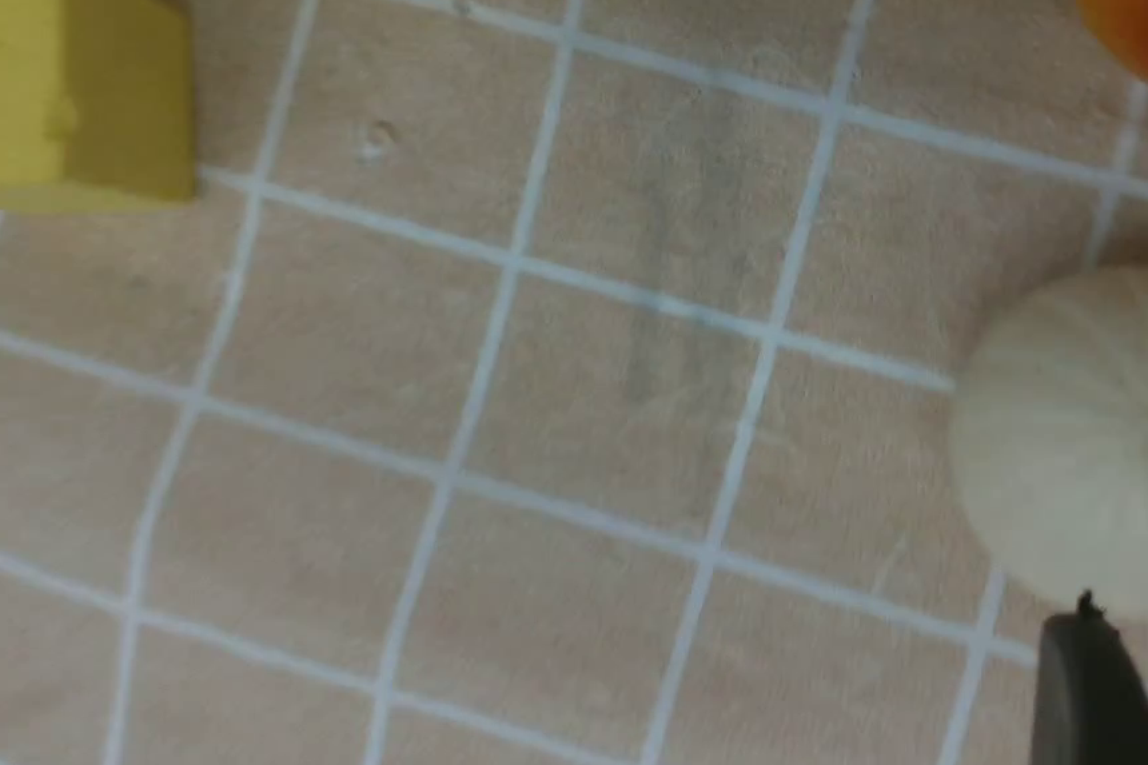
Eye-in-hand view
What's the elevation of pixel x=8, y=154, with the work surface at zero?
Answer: 3.7 cm
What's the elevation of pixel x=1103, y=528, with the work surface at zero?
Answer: 2.5 cm
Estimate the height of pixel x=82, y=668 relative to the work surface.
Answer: 0.0 cm
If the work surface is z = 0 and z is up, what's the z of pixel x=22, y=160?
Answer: 3.6 cm
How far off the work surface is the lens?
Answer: 21.9 cm
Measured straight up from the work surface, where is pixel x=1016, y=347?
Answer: 1.5 cm
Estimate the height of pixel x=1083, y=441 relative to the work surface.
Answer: 2.4 cm
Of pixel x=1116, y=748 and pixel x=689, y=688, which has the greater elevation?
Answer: pixel x=1116, y=748
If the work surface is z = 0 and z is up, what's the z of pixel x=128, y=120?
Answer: 2.0 cm
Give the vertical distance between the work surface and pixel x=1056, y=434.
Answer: 2.2 cm
